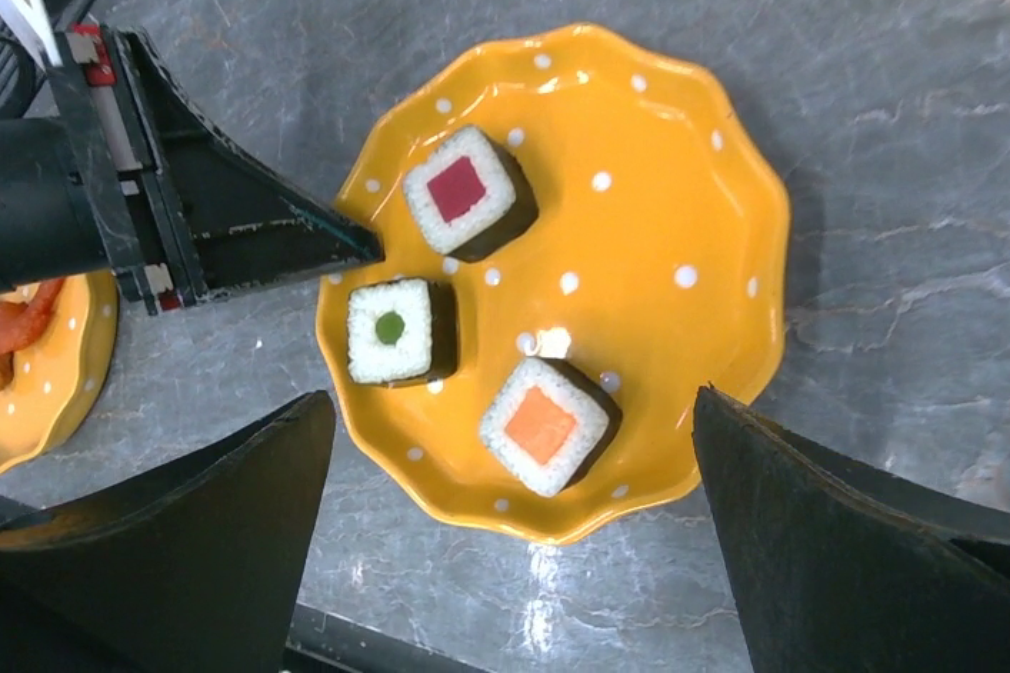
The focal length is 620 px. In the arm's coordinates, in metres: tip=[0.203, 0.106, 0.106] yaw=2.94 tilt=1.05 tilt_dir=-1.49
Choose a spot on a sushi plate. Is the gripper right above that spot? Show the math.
Sushi plate: at (693, 187)
Going straight down, the gripper lands at: (608, 398)
Error right in the image ≈ 0.029 m
Error up in the image ≈ 0.075 m
Image right, in the arm's axes = (cos(yaw), sin(yaw)) = (cos(2.94), sin(2.94)) = (-0.980, 0.200)
Image up, in the arm's axes = (-sin(yaw), cos(yaw)) = (-0.200, -0.980)
Move = error right · image right + error up · image up = 0.029 · (-0.980, 0.200) + 0.075 · (-0.200, -0.980) = (-0.043, -0.068) m
Target = tip + move = (0.203, 0.106) + (-0.043, -0.068) = (0.160, 0.038) m
Distance to move = √((-0.043)² + (-0.068)²) = 0.080 m
Lined up (within 0.02 m)? 0.080 ≥ 0.02, so no
